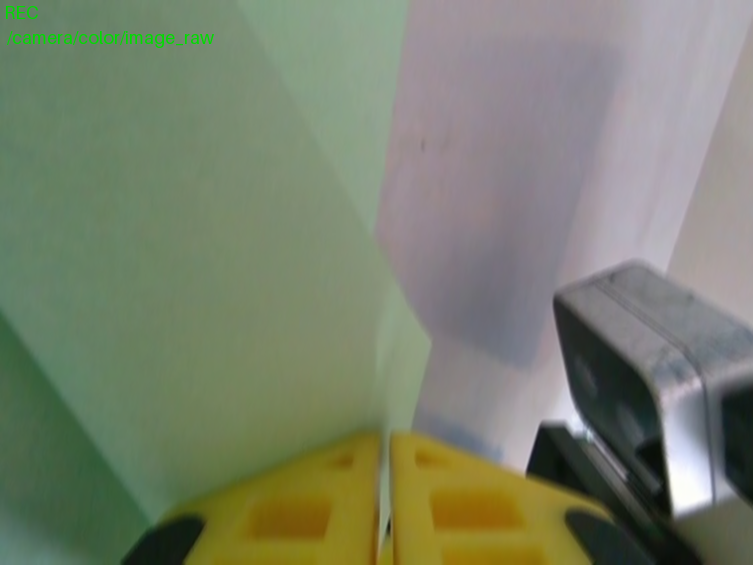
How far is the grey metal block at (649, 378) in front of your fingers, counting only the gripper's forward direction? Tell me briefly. Something like 1.1 cm.
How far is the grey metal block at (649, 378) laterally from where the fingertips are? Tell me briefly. Something like 5.0 cm right.
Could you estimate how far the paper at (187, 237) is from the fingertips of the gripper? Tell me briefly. About 5.2 cm.
